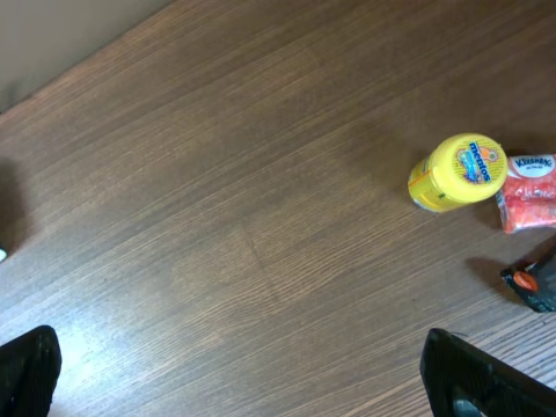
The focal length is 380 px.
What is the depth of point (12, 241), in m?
0.46
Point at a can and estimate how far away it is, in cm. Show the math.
Pixel: (459, 175)
Opposite edges: (446, 139), (467, 204)
Apparent size = √((467 − 446)² + (204 − 139)²) = 68 px
Real size ≈ 5.7 cm
Depth = focal length × real size / apparent size = 380 × 5.7 / 68 = 31.9 cm
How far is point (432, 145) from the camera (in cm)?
40.0
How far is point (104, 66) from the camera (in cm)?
47.7
